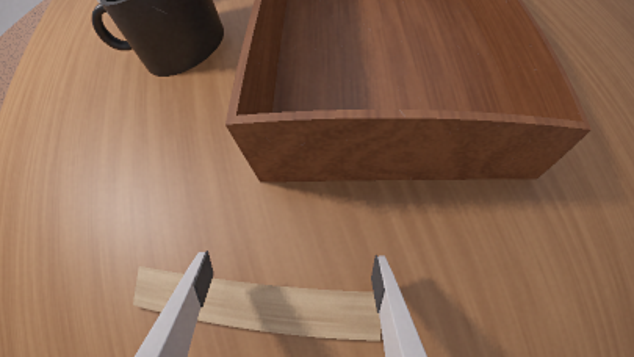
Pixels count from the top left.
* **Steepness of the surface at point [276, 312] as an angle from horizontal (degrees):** 0
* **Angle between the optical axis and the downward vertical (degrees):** 25
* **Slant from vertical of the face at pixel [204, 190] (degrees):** 90
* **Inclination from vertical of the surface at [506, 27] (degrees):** 0
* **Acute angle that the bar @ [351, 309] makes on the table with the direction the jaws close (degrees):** 4
